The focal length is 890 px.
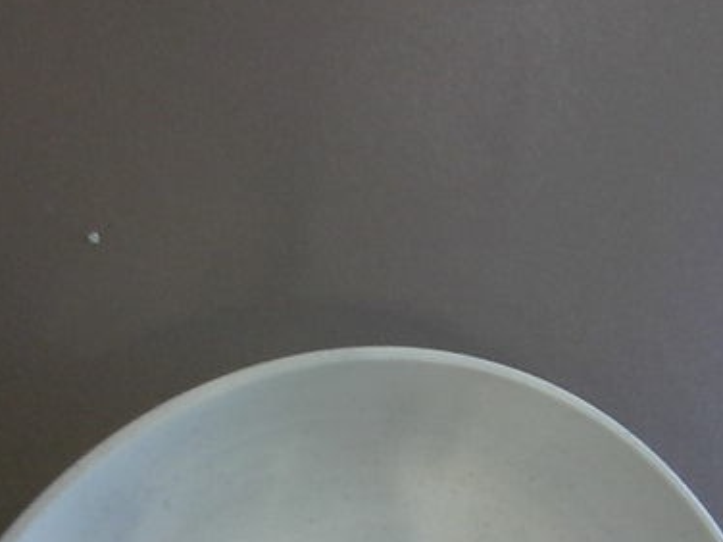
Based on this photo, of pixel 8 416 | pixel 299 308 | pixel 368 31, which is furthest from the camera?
pixel 368 31

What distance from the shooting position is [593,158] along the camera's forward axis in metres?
0.266

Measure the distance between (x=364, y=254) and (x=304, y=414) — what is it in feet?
0.163

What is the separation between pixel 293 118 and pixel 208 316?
5.8cm

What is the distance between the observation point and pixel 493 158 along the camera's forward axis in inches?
10.11

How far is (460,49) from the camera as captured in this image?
0.856 feet

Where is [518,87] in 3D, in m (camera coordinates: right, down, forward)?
(0.045, -0.053, 0.264)

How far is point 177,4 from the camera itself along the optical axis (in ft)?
0.789

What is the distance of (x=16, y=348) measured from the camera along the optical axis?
21.3 centimetres

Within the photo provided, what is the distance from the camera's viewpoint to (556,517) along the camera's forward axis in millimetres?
230

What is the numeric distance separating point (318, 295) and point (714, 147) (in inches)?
5.33

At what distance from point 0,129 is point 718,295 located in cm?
20.4

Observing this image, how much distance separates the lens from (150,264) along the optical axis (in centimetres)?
22.6

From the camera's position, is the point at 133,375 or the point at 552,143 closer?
the point at 133,375

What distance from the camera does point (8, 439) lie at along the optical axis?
0.209m

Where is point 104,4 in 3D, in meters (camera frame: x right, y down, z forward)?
(-0.065, -0.067, 0.235)

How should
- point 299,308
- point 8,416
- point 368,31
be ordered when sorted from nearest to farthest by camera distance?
point 8,416
point 299,308
point 368,31

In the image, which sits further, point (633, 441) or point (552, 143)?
point (552, 143)

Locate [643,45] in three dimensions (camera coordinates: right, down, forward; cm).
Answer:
(8.6, -6.9, 27.8)

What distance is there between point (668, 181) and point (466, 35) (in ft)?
0.246

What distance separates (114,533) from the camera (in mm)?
199

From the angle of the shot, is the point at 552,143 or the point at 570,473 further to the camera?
the point at 552,143

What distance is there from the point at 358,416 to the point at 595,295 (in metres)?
0.084
